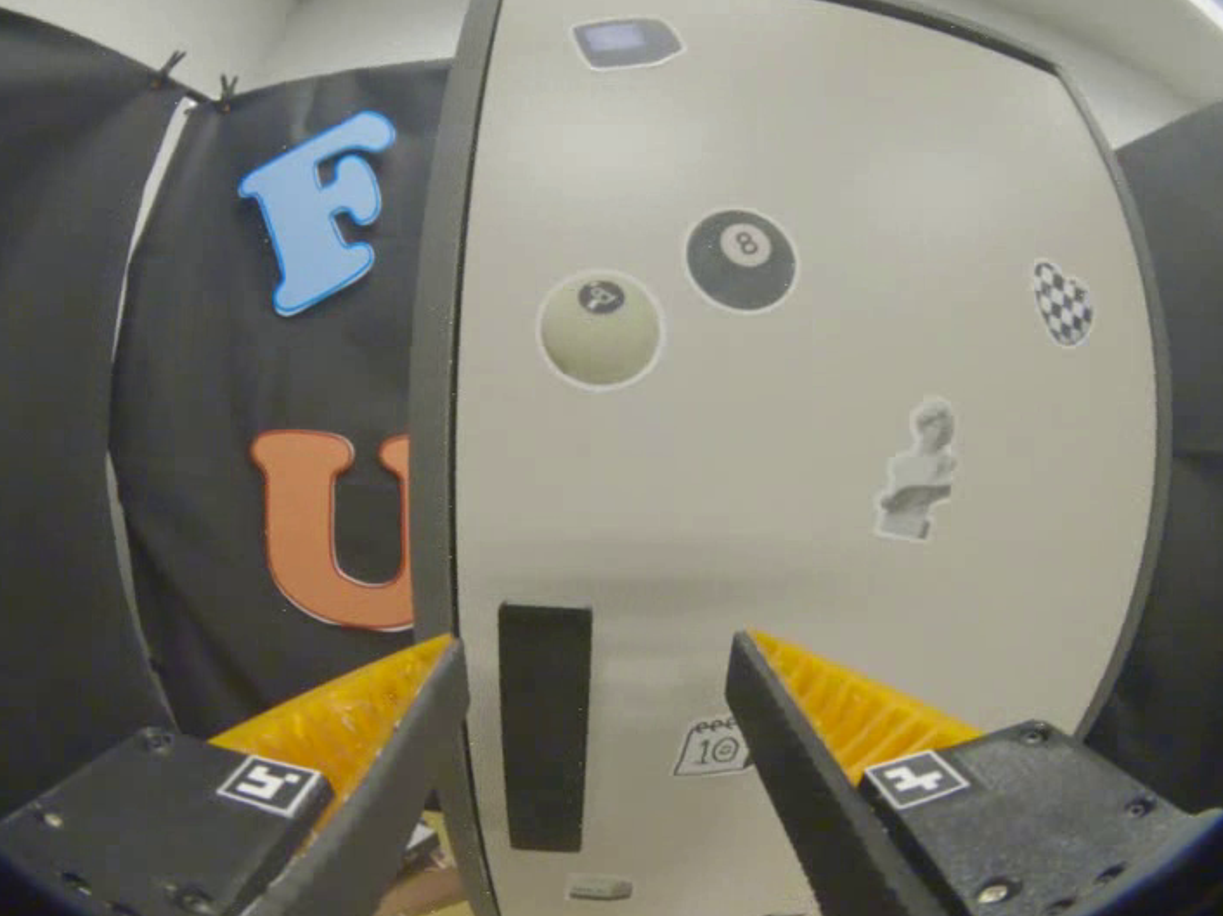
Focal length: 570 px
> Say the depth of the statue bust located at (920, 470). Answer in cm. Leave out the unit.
19.4
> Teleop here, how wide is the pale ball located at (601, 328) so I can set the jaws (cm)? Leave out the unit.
4.2
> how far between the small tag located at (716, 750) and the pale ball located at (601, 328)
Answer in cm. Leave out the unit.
19.4
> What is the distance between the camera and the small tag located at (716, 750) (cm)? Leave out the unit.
19.2
